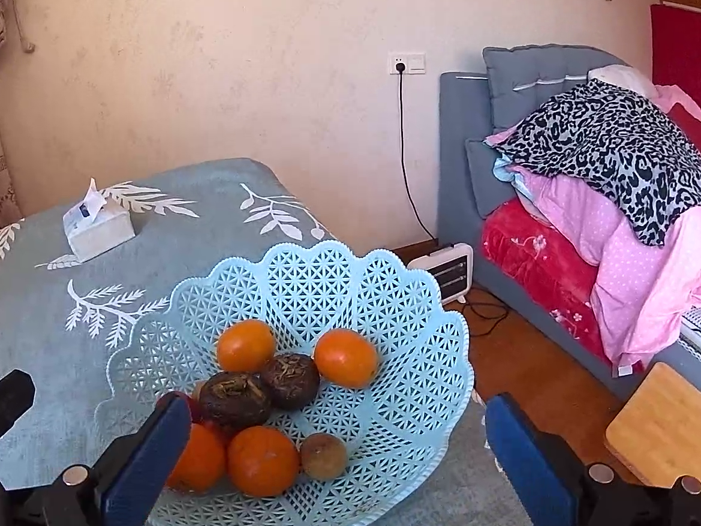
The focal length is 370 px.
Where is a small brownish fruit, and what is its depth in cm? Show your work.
Pixel: (323, 455)
Edges: (300, 459), (348, 454)
Apparent size = √((348 - 300)² + (459 - 454)²) = 48 px
Real size ≈ 2.4 cm
Depth = focal length × real size / apparent size = 370 × 2.4 / 48 = 18.5 cm
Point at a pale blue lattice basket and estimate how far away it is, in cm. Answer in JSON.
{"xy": [400, 321], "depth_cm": 23.8}
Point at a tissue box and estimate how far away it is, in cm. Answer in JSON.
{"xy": [99, 227], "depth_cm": 41.6}
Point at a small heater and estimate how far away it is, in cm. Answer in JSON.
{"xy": [449, 270], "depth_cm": 139.4}
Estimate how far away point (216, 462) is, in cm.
16.2
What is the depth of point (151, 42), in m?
0.892
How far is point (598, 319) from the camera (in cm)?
93.6
